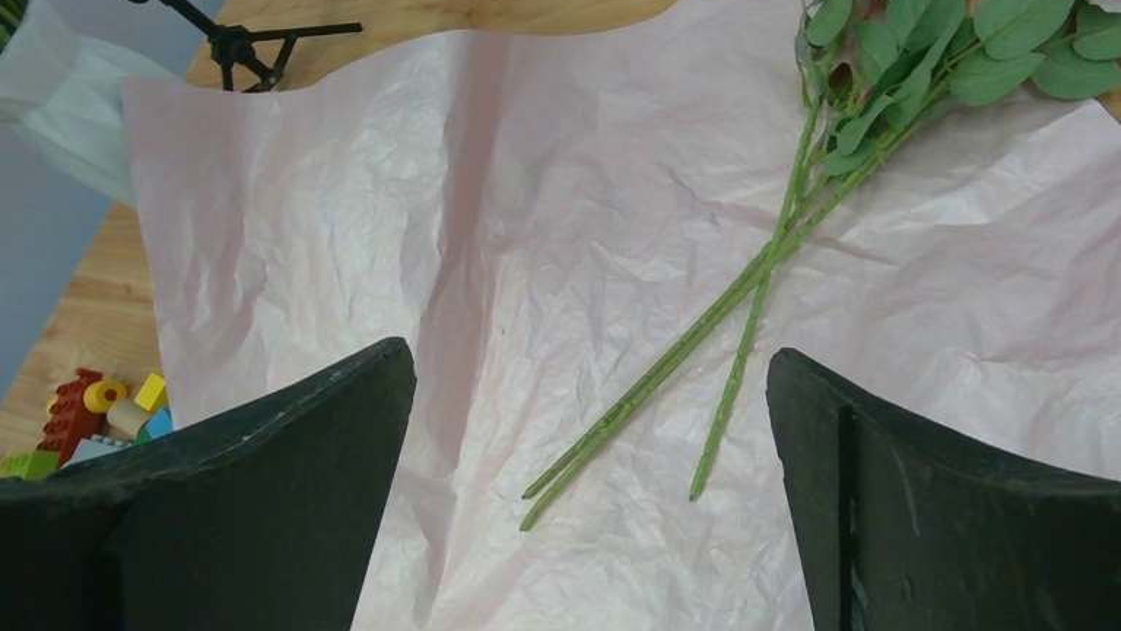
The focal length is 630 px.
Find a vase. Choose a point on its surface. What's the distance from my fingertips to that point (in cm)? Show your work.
Where the fingertips would meet: pixel (587, 354), depth: about 14.9 cm
Vase: pixel (66, 70), depth: about 30.6 cm
Ahead = object depth - fingertip depth = 30.6 - 14.9 = 15.7 cm
Right of the fingertips: about -26.4 cm
Down from the fingertips: about -12.0 cm
Straight-line distance = sqrt(ahead^2 + right^2 + down^2) = sqrt(15.7^2 + (-26.4)^2 + (-12.0)^2) = 33.0 cm
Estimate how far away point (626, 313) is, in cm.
37.1
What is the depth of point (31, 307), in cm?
66.5
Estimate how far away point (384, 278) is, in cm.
35.9
